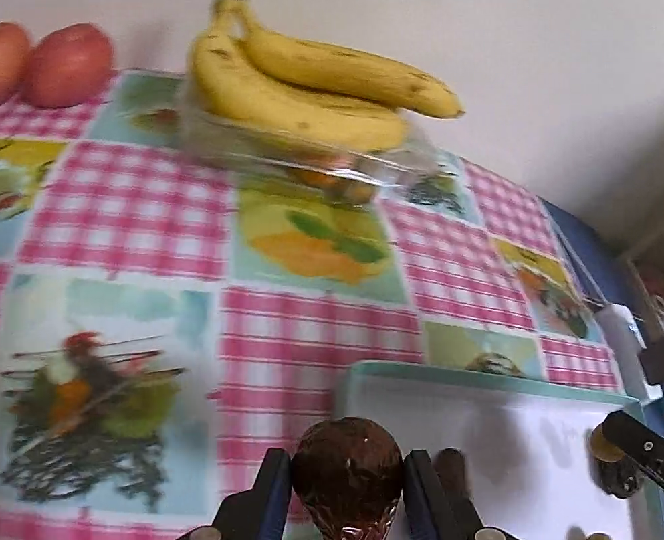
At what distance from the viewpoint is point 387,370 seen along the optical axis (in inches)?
7.59

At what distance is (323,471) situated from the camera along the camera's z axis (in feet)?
0.317

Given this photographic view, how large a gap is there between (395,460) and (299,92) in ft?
0.797

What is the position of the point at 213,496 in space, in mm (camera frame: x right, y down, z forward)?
(-51, 93, 149)

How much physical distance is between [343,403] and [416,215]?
0.202 m

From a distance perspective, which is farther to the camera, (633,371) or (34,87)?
(633,371)

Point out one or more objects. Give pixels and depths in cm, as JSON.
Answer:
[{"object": "dark brown scaly fruit", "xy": [346, 482], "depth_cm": 9.4}, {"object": "checked tablecloth", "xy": [115, 228], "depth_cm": 20.8}]

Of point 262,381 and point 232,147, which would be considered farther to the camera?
point 232,147

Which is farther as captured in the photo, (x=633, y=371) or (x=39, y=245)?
(x=633, y=371)

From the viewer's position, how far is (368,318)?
0.234 meters

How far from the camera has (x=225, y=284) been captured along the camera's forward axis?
0.213 metres

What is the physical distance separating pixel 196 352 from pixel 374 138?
17.9cm

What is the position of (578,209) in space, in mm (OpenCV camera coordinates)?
(354, -104, 520)

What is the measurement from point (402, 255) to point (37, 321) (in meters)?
0.230

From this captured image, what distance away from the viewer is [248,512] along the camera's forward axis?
0.074 m

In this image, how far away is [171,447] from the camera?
0.156 m

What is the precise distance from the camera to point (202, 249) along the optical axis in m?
0.221

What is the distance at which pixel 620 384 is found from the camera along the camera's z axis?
0.316 meters
